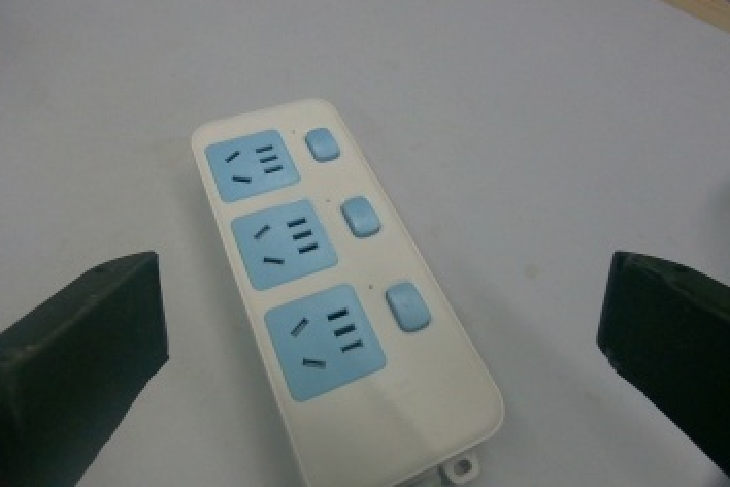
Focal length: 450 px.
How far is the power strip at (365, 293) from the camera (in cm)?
16.4
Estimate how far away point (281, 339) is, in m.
0.153
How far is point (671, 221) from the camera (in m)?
0.227
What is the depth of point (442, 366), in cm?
15.2
